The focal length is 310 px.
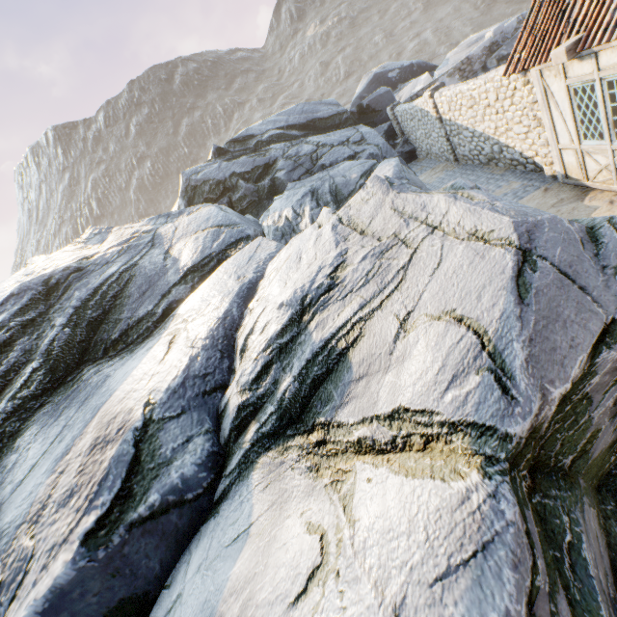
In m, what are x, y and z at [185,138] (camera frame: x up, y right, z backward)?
(42.61, -30.78, -77.25)

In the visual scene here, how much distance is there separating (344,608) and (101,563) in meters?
2.98

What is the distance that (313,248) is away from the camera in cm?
507

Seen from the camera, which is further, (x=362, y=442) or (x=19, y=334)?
(x=19, y=334)

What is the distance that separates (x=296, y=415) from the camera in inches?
151

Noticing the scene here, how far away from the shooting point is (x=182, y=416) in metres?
4.59

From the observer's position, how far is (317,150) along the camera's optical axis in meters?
16.6

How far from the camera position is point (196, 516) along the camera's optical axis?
3.90 metres

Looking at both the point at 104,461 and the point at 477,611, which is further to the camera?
the point at 104,461

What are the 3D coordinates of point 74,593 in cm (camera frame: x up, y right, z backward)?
(-300, -246, -325)

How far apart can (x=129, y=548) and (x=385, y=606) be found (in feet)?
10.5

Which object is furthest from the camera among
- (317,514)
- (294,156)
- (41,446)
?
(294,156)

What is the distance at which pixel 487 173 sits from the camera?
444 inches

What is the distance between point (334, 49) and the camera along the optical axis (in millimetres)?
66938

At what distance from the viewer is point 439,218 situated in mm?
3656

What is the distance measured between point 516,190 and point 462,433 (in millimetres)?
9652

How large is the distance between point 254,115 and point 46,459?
80.1 m

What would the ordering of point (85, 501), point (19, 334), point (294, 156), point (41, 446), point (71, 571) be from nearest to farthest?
point (71, 571)
point (85, 501)
point (41, 446)
point (19, 334)
point (294, 156)

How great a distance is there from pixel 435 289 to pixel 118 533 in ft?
14.6

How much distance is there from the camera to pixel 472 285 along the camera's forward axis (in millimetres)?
2824

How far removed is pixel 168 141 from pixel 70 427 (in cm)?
9049

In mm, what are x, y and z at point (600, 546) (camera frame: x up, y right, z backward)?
(-1923, 2360, -2496)

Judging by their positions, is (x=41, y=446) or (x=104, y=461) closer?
(x=104, y=461)
